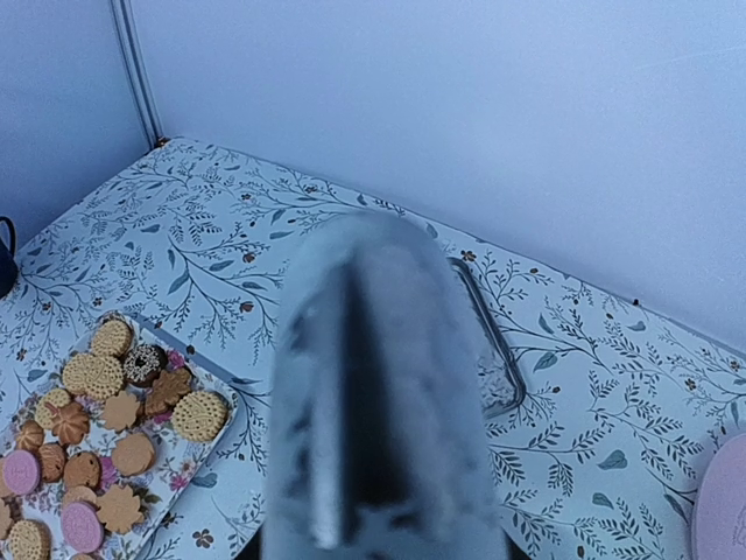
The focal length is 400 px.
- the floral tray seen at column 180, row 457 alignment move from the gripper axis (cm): left 16.4, down 17.1
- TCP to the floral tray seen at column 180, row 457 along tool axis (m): 0.131
